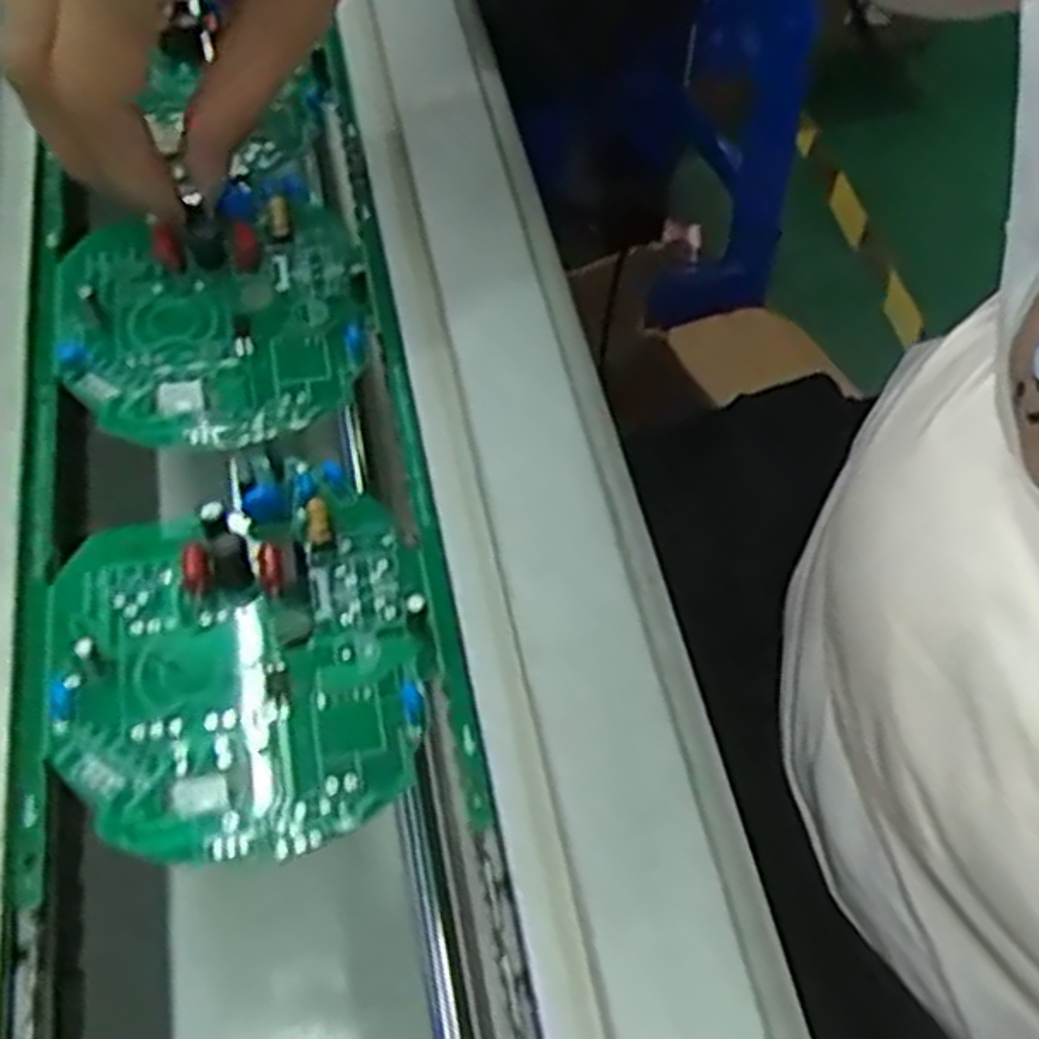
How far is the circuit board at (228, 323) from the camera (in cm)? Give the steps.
Opposite edges: (52, 329), (365, 329)
Physical size ≈ 8.4 cm
Size in the image = 365 - 52 = 313 px
Focal length ≈ 1070 px
Depth = focal length × physical size / size in the image = 1070 × 8.4 / 313 = 28.7 cm
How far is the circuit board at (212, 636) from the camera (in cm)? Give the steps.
Opposite edges: (234, 467), (234, 861)
Physical size ≈ 8.7 cm
Size in the image = 861 - 467 = 394 px
Depth = focal length × physical size / size in the image = 1070 × 8.7 / 394 = 23.6 cm
